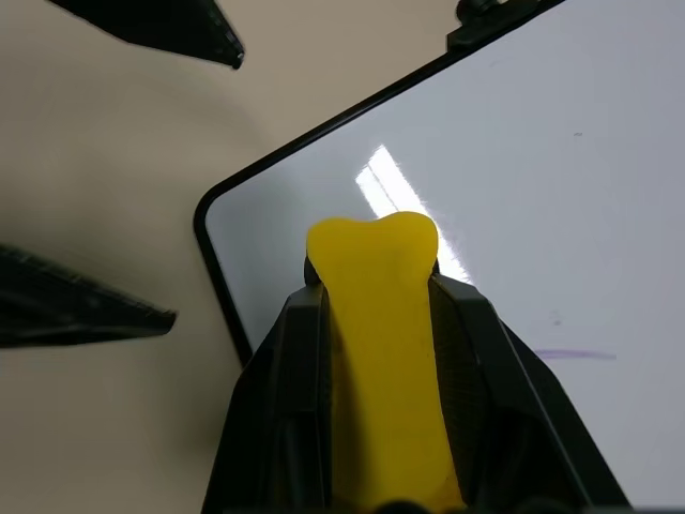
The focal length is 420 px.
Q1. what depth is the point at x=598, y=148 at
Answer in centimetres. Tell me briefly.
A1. The point at x=598, y=148 sits 11.9cm from the camera.

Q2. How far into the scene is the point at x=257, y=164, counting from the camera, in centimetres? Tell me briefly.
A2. Relative to the camera, the point at x=257, y=164 sits at a depth of 14.0cm.

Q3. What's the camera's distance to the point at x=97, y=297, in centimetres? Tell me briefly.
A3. From where the picture was taken, the point at x=97, y=297 is about 7.0cm away.

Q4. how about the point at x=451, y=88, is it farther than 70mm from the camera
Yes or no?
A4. Yes.

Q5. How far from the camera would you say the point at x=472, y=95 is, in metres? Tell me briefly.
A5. The camera sees the point at x=472, y=95 at a depth of 0.131m.

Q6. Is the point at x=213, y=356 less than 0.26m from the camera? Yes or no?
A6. Yes.

